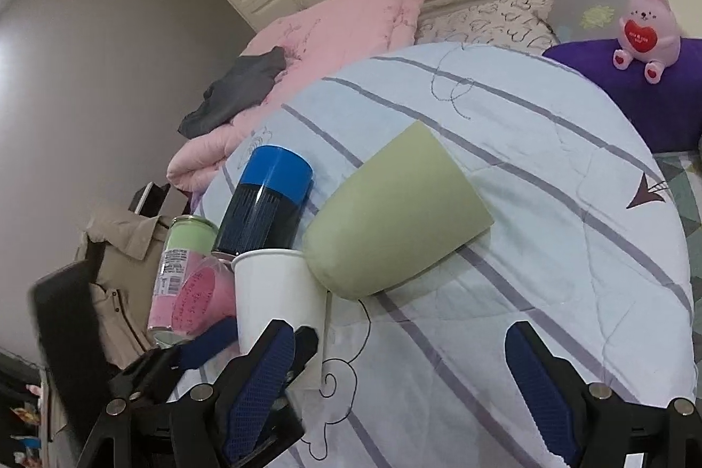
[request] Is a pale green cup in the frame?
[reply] yep
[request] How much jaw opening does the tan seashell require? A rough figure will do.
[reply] not found
